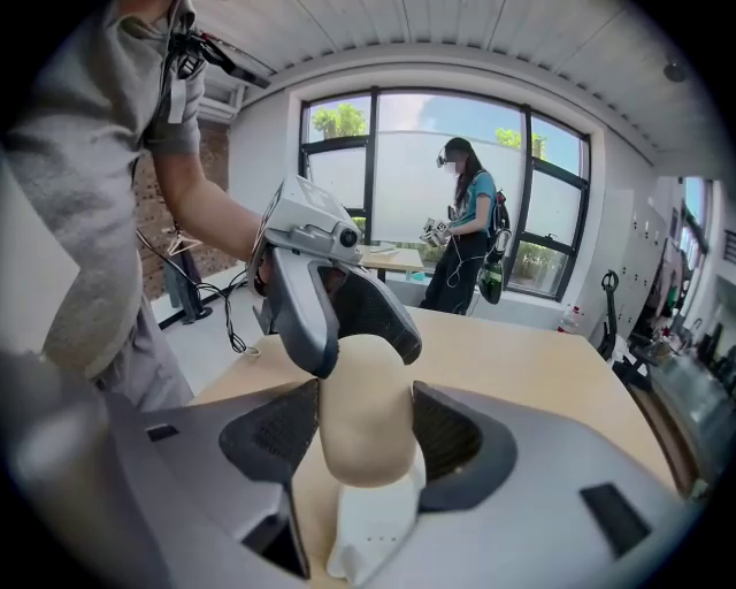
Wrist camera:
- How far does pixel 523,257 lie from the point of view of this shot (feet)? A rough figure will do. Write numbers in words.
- Five feet
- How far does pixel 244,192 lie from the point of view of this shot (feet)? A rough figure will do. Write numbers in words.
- Six feet
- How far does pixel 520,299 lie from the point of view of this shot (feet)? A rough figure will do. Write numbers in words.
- Five feet
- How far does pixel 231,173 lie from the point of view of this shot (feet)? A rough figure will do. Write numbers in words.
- Six feet
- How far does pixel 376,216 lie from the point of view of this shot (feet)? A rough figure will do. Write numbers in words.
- Six feet
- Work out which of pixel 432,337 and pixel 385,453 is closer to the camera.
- Pixel 385,453
